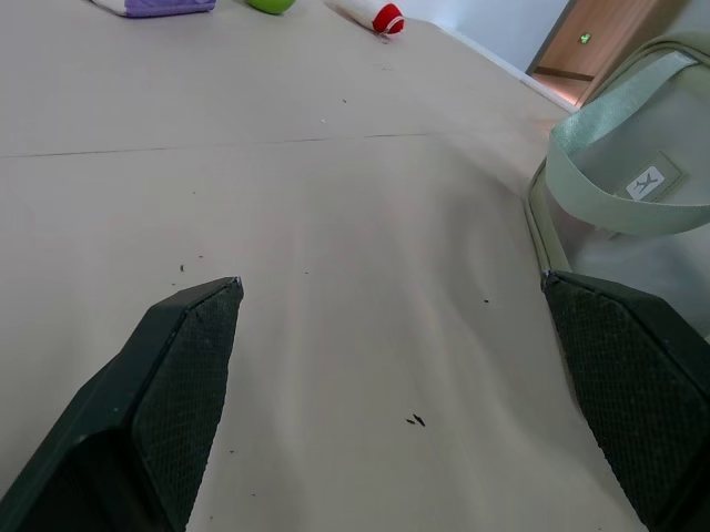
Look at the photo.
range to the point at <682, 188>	23.5 cm
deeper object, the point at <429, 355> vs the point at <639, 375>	The point at <429, 355>
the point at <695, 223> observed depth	21.3 cm
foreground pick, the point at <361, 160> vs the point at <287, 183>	The point at <287, 183>
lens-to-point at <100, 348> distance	14.5 cm
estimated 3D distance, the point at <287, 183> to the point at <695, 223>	21.4 cm
